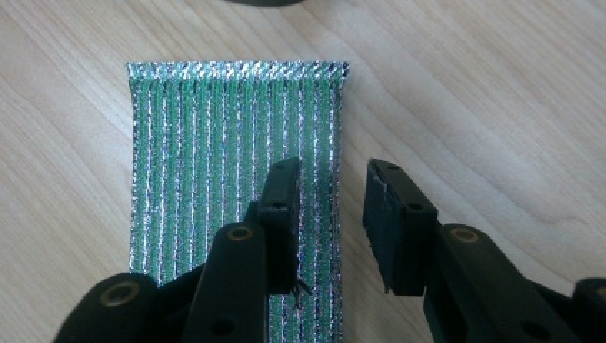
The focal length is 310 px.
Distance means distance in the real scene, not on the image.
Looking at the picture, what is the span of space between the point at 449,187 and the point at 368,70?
2.47 inches

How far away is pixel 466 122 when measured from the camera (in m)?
0.136

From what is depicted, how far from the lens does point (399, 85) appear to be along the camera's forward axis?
13.8cm

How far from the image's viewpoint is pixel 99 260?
0.140 metres

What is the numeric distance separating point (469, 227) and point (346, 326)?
8.3 centimetres

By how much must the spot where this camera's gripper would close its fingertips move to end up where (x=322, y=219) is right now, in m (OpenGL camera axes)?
(-0.001, -0.014, -0.017)

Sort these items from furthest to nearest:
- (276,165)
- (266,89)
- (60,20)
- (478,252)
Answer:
(60,20) > (266,89) > (276,165) > (478,252)

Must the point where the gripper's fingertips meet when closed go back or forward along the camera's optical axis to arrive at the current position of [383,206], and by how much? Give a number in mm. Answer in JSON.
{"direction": "back", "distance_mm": 26}

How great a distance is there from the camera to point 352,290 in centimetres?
13.4

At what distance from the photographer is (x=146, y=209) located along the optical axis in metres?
0.138

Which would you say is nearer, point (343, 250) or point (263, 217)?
point (263, 217)

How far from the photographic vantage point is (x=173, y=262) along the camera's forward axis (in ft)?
0.400

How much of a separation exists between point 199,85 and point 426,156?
0.101m

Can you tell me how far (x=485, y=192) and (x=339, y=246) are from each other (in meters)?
0.068

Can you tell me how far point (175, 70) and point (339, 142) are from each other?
2.93 inches

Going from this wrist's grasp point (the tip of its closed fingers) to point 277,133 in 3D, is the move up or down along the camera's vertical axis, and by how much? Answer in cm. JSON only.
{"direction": "up", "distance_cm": 2.1}

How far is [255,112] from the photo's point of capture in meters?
0.125

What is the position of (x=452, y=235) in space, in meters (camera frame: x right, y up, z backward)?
(0.034, -0.014, -0.070)

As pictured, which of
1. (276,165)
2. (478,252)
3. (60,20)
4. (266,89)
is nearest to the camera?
(478,252)

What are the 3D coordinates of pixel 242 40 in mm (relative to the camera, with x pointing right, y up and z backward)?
(-28, 60, -142)

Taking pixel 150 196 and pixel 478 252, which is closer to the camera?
pixel 478 252

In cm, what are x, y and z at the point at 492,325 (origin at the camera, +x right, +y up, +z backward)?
(2.9, -2.4, -4.7)

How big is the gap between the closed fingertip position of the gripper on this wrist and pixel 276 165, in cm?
2.4

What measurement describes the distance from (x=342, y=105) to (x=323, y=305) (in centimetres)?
8.6

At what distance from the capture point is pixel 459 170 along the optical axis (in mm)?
135

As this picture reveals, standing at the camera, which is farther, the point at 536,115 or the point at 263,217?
the point at 536,115

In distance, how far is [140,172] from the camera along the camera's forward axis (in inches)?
5.45
